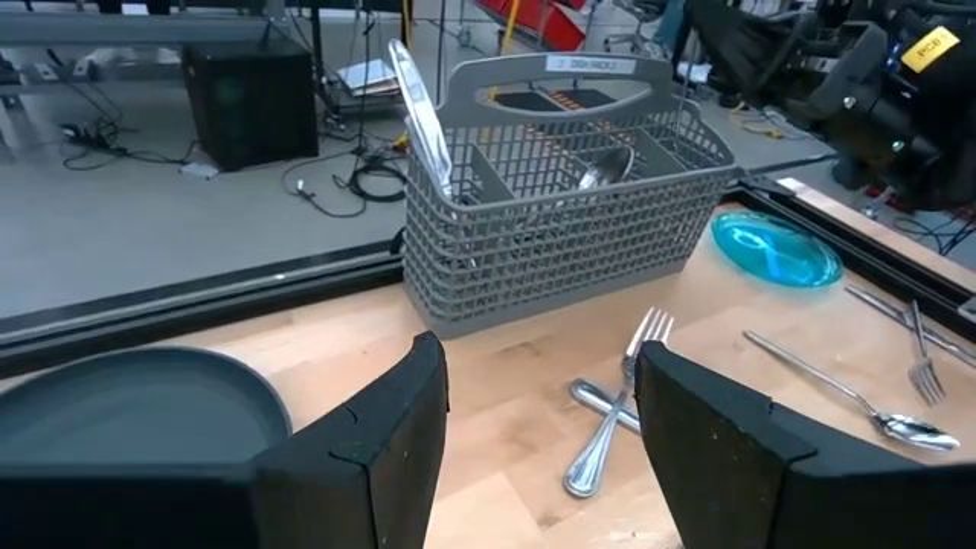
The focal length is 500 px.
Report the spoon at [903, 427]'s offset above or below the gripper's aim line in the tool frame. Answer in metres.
0.189 metres down.

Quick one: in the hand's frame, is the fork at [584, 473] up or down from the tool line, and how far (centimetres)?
17.9 centimetres down.

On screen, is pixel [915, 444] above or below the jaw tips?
Below.

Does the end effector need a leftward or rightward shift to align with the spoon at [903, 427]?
Right.

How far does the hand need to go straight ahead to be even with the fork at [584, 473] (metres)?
0.170 metres.

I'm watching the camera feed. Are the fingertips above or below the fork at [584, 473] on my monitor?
Above.

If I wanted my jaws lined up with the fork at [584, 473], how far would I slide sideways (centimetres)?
5.1 centimetres right.

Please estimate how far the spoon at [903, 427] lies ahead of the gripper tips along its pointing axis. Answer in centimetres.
23.2 centimetres.

